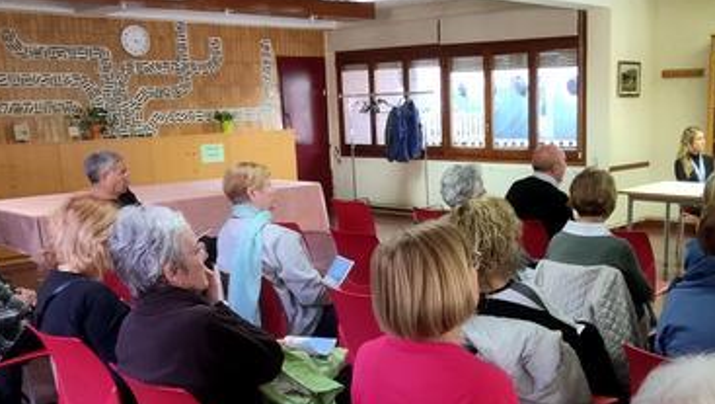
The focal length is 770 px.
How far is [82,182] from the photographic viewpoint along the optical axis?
341 inches

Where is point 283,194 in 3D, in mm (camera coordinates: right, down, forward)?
(-573, -43, 6759)

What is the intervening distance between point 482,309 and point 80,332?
1.34 meters

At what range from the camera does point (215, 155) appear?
368 inches

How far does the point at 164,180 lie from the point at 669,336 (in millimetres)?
7512

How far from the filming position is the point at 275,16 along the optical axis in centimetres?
929

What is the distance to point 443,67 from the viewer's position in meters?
9.70

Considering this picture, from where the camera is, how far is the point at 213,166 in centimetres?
937

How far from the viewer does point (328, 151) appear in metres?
11.3

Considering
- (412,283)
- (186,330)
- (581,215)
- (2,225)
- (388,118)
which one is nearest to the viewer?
(412,283)

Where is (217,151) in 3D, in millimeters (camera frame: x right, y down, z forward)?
(-1520, -540, 9340)

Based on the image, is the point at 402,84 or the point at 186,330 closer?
the point at 186,330

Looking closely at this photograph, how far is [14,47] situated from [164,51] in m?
1.61

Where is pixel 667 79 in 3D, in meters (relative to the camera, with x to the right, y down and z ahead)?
(3.42, -1.35, 8.17)

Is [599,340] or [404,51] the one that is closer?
[599,340]

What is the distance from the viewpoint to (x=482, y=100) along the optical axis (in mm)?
9367

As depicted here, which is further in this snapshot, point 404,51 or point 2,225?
point 404,51

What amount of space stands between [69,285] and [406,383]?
1.57 meters

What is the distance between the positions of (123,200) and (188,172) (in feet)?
15.0

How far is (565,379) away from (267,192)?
214 cm

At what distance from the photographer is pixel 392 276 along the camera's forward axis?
5.11 ft

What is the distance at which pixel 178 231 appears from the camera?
2.14 meters

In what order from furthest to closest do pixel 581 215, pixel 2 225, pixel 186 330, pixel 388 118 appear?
pixel 388 118
pixel 2 225
pixel 581 215
pixel 186 330
